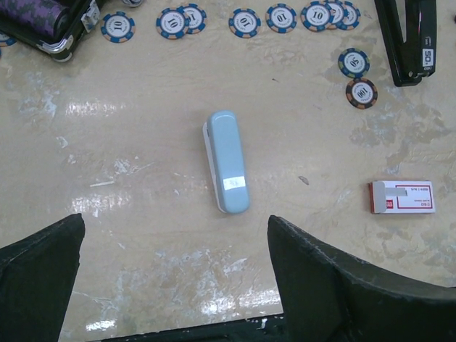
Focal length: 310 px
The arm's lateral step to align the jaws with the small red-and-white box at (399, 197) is 9.6 inches to the right.
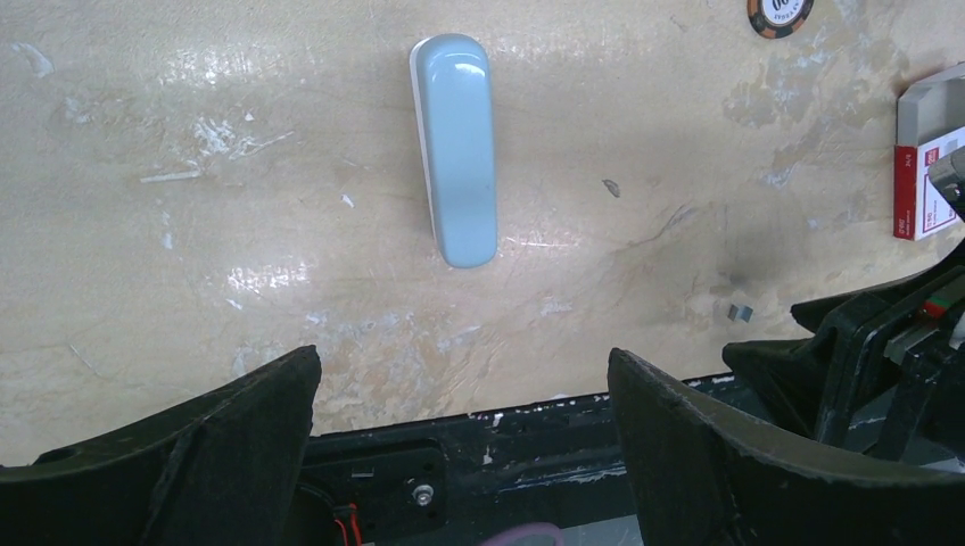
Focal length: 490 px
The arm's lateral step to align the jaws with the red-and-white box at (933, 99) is 11.2 inches to the right.
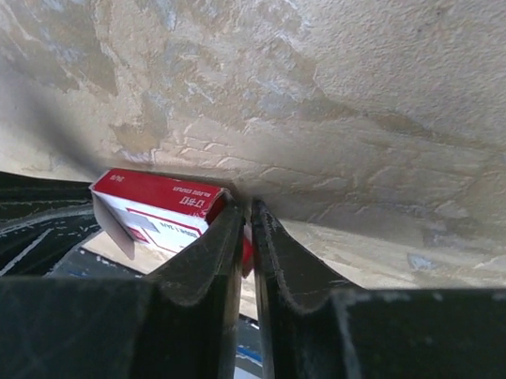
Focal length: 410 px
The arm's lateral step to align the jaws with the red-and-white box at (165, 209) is 1.1 inches to the left.
